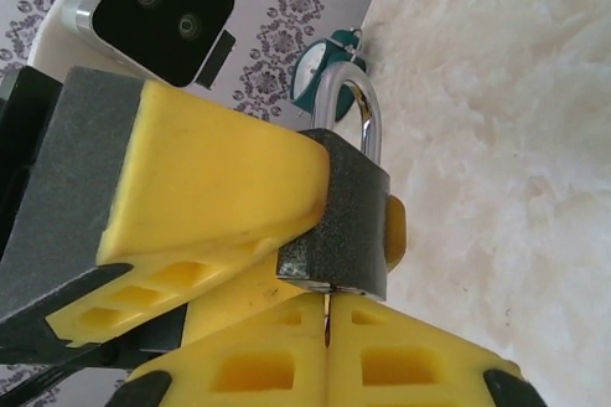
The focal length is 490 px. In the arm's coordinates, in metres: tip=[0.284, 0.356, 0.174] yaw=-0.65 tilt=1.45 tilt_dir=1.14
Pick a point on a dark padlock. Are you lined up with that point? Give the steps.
Dark padlock: pixel (338, 256)
Going straight down, the gripper lands at: (324, 318)
Error right in the picture ≈ 0.013 m
Error up in the picture ≈ 0.005 m
Picture right, in the arm's axes = (cos(yaw), sin(yaw)) = (cos(-0.65), sin(-0.65)) = (0.796, -0.605)
Picture up, in the arm's axes = (-sin(yaw), cos(yaw)) = (0.605, 0.796)
Move = error right · picture right + error up · picture up = 0.013 · (0.796, -0.605) + 0.005 · (0.605, 0.796) = (0.013, -0.004) m
Goal = tip + move = (0.284, 0.356) + (0.013, -0.004) = (0.297, 0.352) m
Distance to move = √(0.013² + (-0.004)²) = 0.014 m
Lined up (within 0.02 m)? 0.014 < 0.02, so yes
